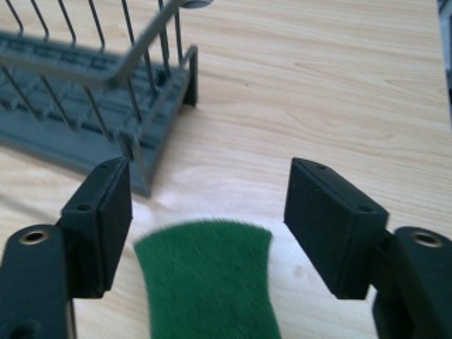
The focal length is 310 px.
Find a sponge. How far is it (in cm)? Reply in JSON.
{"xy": [206, 278], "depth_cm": 15.3}
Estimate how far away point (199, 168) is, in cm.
22.2
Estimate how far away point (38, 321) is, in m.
0.047
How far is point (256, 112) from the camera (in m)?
0.248
